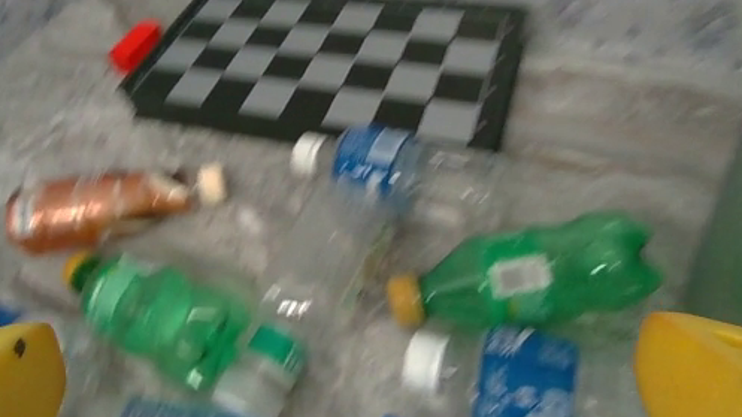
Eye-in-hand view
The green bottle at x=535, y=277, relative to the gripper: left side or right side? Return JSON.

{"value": "right"}

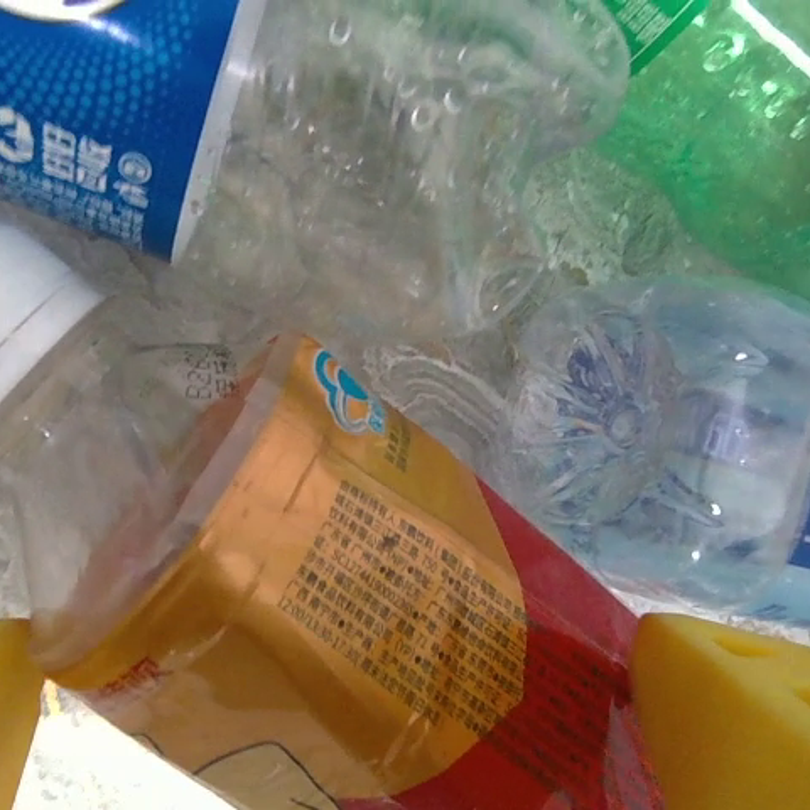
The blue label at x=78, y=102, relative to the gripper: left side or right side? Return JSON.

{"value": "left"}

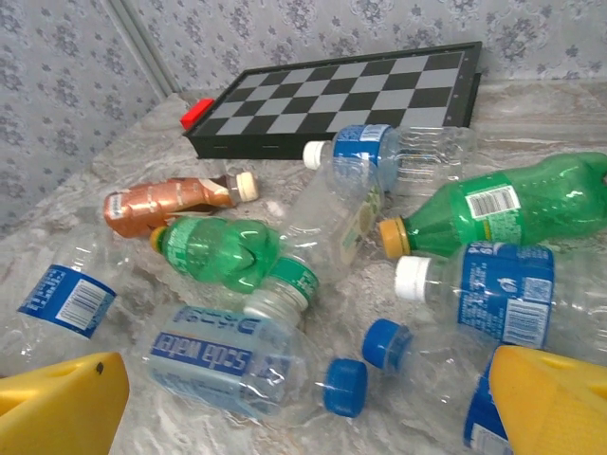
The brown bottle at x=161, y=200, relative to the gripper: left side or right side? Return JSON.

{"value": "left"}

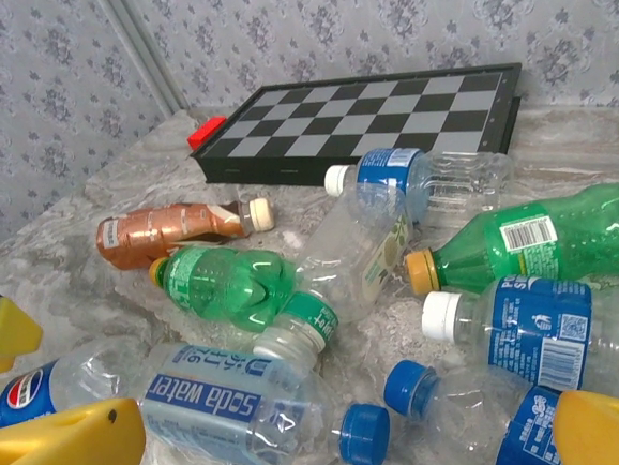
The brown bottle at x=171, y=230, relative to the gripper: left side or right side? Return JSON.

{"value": "left"}

